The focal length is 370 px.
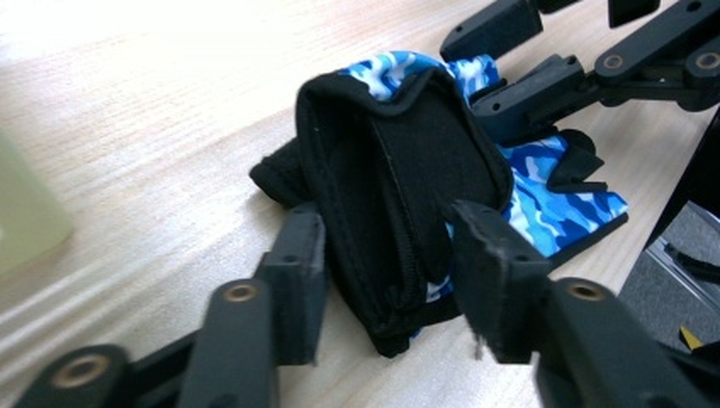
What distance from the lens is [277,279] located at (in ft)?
0.223

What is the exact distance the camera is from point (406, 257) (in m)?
0.102

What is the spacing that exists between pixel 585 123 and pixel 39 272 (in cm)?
22.3

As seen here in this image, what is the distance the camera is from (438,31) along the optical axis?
0.611 feet

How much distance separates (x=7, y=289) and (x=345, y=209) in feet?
0.271

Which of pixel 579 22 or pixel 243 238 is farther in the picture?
pixel 579 22

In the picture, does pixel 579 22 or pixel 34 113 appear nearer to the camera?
pixel 34 113

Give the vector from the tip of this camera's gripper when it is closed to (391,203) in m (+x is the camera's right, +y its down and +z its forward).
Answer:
(-0.001, -0.008, -0.018)

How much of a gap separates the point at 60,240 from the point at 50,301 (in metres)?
0.015

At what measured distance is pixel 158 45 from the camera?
132 millimetres

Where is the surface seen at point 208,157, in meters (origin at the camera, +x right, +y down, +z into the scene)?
(-0.049, -0.015, 0.118)

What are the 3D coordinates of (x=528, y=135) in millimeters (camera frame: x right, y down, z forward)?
(66, -27, 143)

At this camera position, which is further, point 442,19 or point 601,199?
point 442,19

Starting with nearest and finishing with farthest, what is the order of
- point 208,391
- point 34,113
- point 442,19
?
point 208,391
point 34,113
point 442,19

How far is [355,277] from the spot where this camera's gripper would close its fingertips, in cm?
2.0

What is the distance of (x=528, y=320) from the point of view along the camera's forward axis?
2.74 inches

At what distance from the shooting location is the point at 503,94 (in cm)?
13.5

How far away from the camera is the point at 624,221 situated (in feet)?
0.458

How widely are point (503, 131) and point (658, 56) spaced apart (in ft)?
0.161

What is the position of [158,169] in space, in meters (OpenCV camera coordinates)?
(-0.061, -0.011, 0.112)

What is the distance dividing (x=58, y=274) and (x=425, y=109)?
0.113 meters

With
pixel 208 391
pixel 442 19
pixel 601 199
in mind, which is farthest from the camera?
pixel 442 19

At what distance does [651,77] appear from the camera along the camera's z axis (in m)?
0.115

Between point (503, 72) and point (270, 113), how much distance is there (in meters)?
0.120

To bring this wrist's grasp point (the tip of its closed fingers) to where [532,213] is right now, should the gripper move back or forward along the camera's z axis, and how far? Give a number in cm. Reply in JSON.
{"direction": "forward", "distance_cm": 1.8}

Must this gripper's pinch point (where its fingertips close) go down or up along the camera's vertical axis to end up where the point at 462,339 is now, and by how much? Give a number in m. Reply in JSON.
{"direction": "down", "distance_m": 0.035}

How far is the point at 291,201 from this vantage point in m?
0.113
